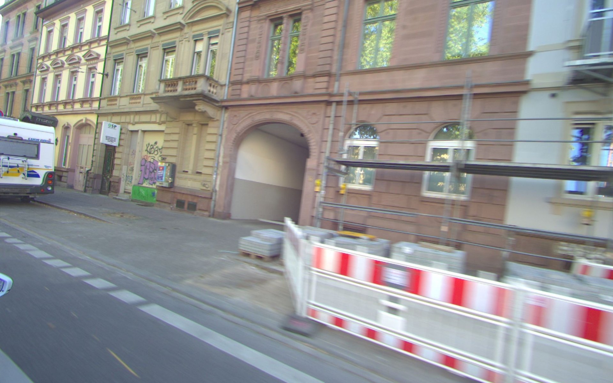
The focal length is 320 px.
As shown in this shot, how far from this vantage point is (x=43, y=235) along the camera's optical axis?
732cm

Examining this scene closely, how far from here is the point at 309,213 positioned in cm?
1038

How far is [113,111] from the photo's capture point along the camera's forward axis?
17016mm

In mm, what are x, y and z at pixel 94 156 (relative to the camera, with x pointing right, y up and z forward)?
(-12377, 2416, 18265)

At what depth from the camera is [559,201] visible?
23.1 feet

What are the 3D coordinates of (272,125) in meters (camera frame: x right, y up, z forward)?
(-1.43, 2.87, 12.67)

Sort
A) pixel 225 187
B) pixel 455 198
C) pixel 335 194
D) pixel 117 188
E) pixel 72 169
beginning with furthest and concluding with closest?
pixel 72 169 → pixel 117 188 → pixel 225 187 → pixel 335 194 → pixel 455 198

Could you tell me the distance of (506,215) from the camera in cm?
760

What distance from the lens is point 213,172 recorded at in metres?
12.8

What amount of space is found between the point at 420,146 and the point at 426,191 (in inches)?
47.7

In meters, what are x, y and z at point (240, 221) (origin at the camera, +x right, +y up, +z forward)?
(-2.72, -0.83, 12.73)

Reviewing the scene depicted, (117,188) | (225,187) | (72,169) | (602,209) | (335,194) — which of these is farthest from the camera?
(72,169)

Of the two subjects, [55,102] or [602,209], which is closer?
[602,209]

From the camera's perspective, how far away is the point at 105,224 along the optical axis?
30.5 ft

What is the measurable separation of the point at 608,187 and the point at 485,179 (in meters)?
2.36

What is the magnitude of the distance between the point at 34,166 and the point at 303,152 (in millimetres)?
11148

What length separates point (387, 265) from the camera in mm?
6492

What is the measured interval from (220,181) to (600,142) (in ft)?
37.6

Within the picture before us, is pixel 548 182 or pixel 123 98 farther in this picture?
pixel 123 98

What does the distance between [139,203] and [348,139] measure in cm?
1144

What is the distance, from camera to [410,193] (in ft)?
28.8

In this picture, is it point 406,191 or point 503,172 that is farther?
point 406,191

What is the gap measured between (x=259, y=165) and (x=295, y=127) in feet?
12.3
